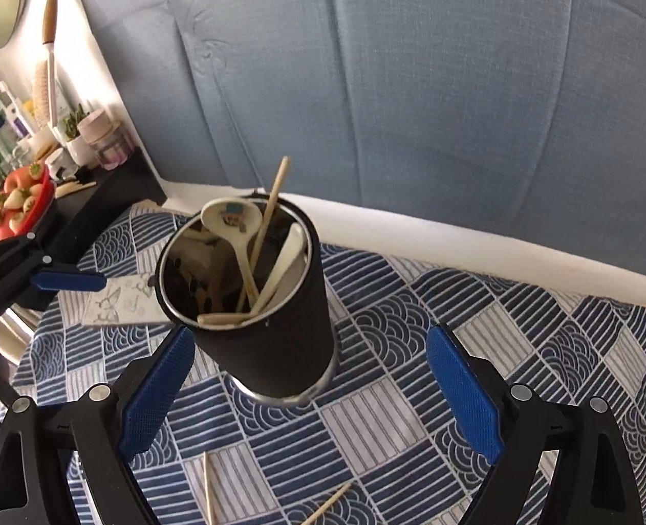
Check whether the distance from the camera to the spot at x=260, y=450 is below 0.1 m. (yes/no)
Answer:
no
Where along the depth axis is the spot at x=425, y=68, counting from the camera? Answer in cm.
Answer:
The camera is 22.6 cm from the spot at x=425, y=68.
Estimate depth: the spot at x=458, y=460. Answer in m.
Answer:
It's 0.223 m away.
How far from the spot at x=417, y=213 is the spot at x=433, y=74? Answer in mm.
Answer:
Close to 181 mm.
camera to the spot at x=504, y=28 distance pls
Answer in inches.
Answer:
Approximately 6.6 in.
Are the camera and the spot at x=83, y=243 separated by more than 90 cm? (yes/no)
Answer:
no
